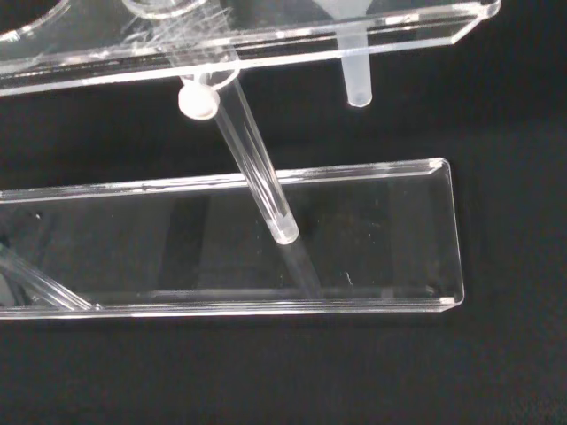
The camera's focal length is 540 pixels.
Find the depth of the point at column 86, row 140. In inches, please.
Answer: around 16 inches
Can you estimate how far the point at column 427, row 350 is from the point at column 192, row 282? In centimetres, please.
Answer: around 14 centimetres
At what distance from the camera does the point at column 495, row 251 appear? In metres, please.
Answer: around 0.30 metres
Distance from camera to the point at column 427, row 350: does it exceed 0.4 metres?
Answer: no
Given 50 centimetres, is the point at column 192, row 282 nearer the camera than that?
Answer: yes
